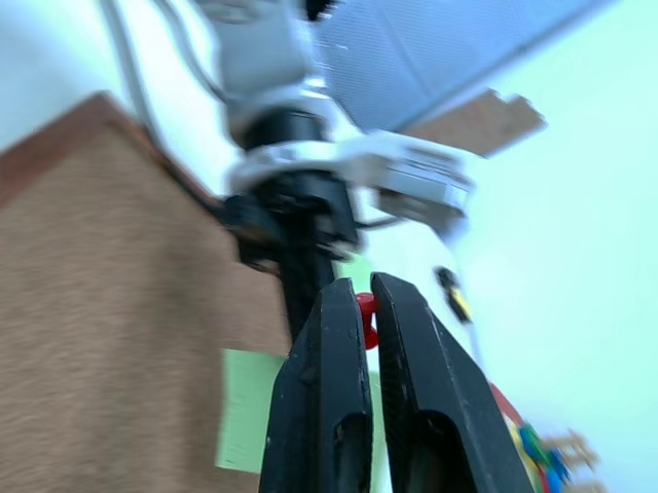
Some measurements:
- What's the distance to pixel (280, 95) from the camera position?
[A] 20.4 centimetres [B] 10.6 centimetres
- [A]
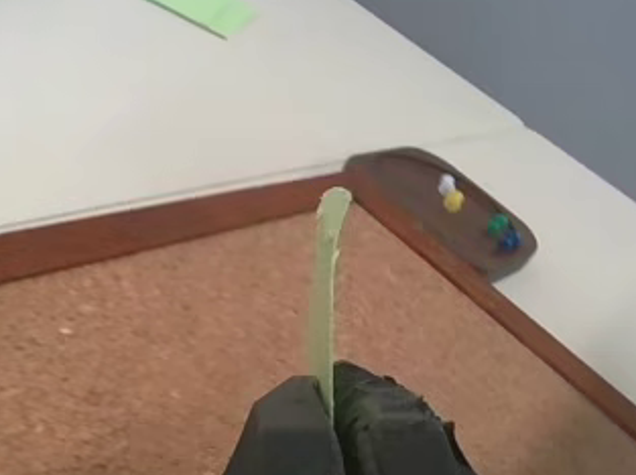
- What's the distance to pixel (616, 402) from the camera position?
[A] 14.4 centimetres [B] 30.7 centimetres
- [B]
